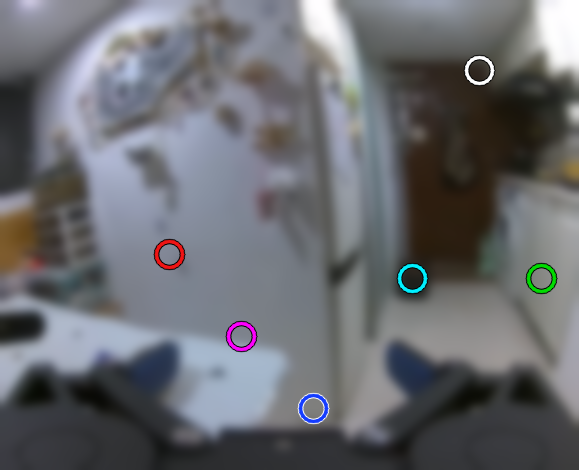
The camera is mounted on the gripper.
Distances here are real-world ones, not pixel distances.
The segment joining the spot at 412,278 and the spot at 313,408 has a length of 4.6ft.
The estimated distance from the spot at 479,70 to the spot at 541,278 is 6.5ft.
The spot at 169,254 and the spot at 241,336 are 1.4ft apart.
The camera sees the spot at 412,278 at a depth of 7.3ft.
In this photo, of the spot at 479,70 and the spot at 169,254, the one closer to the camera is the spot at 169,254.
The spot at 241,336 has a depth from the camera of 3.9ft.
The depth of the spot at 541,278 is 4.6ft.
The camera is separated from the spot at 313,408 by 3.8ft.
